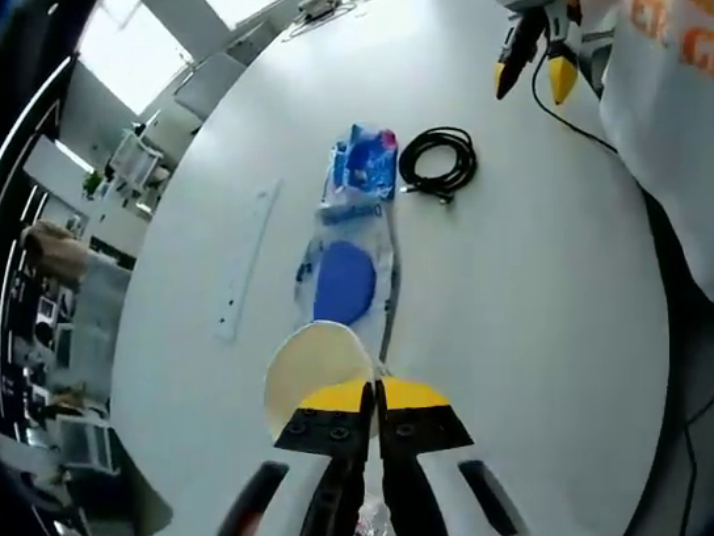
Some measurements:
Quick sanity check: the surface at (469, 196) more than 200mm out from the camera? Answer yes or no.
yes
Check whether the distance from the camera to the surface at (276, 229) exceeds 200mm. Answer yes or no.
yes
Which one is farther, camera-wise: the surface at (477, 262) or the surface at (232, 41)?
the surface at (232, 41)
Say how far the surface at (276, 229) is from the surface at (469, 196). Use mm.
286mm
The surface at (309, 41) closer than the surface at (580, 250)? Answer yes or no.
no
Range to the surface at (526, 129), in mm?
299mm
